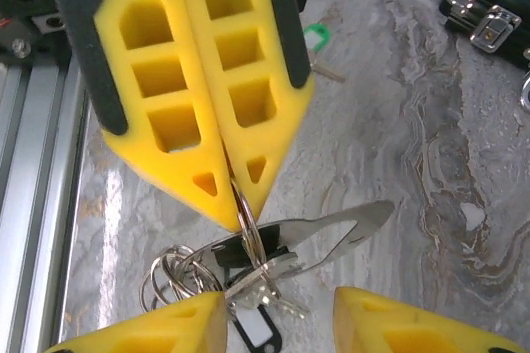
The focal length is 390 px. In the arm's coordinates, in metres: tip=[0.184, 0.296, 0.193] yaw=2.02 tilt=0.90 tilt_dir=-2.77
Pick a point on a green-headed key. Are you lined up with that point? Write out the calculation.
Green-headed key: pixel (314, 37)
Spot straight below the gripper: (253, 335)
Error right in the picture: about 0.051 m
Error up in the picture: about 0.246 m
Picture right, in the arm's axes = (cos(yaw), sin(yaw)) = (cos(2.02), sin(2.02)) = (-0.434, 0.901)
Picture up, in the arm's axes = (-sin(yaw), cos(yaw)) = (-0.901, -0.434)
Move = error right * picture right + error up * picture up = 0.051 * (-0.434, 0.901) + 0.246 * (-0.901, -0.434) = (-0.244, -0.061) m
New position = tip + move = (0.184, 0.296) + (-0.244, -0.061) = (-0.060, 0.235) m
Distance to move = sqrt((-0.244)^2 + (-0.061)^2) = 0.252 m
Lined up (within 0.02 m)? 0.252 >= 0.02, so no
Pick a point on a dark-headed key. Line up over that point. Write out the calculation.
Dark-headed key: pixel (271, 238)
Spot straight below the gripper: (253, 335)
Error right in the picture: about -0.001 m
Error up in the picture: about 0.021 m
Picture right, in the arm's axes = (cos(yaw), sin(yaw)) = (cos(2.02), sin(2.02)) = (-0.434, 0.901)
Picture up, in the arm's axes = (-sin(yaw), cos(yaw)) = (-0.901, -0.434)
Move = error right * picture right + error up * picture up = -0.001 * (-0.434, 0.901) + 0.021 * (-0.901, -0.434) = (-0.018, -0.010) m
New position = tip + move = (0.184, 0.296) + (-0.018, -0.010) = (0.166, 0.286) m
Distance to move = sqrt((-0.018)^2 + (-0.010)^2) = 0.021 m
Lined up to begin with (within 0.02 m)? 0.021 >= 0.02, so no
